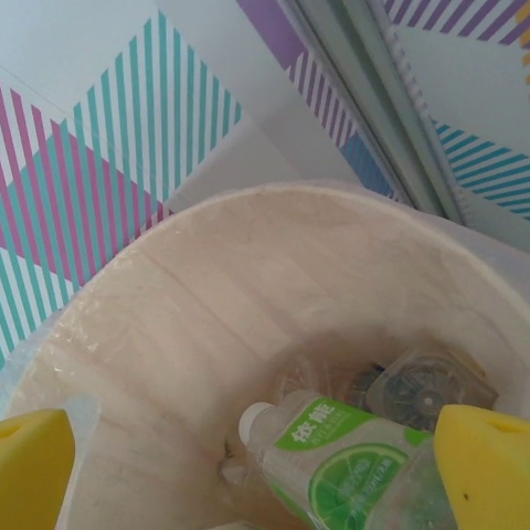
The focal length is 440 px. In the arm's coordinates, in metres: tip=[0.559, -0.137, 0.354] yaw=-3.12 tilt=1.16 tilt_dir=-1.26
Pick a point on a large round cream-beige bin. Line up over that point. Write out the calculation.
Large round cream-beige bin: pixel (254, 278)
Going straight down, the gripper lands at: (405, 490)
Error right in the picture: about -0.061 m
Error up in the picture: about 0.114 m
Picture right, in the arm's axes = (cos(yaw), sin(yaw)) = (cos(-3.12), sin(-3.12)) = (-1.000, -0.022)
Picture up, in the arm's axes = (-sin(yaw), cos(yaw)) = (0.022, -1.000)
Move = error right * picture right + error up * picture up = -0.061 * (-1.000, -0.022) + 0.114 * (0.022, -1.000) = (0.064, -0.113) m
Goal = tip + move = (0.559, -0.137) + (0.064, -0.113) = (0.623, -0.250) m
Distance to move = sqrt(0.064^2 + (-0.113)^2) = 0.130 m
Lined up before the move (within 0.02 m)? 0.130 >= 0.02, so no
